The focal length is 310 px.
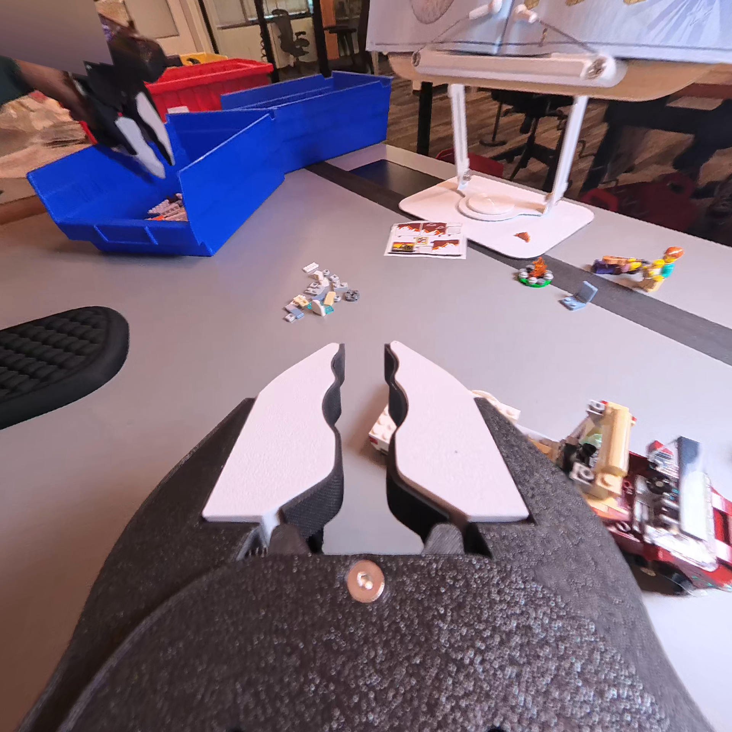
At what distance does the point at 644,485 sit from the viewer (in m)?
0.156

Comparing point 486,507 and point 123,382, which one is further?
point 123,382

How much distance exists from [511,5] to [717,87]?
49.20 inches

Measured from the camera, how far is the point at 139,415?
25.4 cm

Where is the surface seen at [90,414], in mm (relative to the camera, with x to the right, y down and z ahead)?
(-232, 41, 259)

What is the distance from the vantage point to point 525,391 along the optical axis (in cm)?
24.2

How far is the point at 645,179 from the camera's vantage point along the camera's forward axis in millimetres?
2063

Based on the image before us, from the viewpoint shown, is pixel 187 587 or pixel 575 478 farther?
pixel 575 478

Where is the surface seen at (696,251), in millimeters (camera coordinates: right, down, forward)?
(367, -127, 341)

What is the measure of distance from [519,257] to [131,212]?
574 millimetres

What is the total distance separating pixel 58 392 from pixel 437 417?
1.079ft

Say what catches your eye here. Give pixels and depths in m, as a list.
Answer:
- half-built red vehicle [653, 515]: 0.146 m
- grey table [237, 356]: 0.290 m

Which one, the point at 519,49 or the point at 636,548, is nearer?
the point at 636,548

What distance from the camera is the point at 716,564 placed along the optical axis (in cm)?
13.6

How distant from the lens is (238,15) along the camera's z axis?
4.791m

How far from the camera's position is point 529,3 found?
0.261m

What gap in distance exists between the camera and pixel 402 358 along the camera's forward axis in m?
0.114

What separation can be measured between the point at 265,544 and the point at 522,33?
420mm
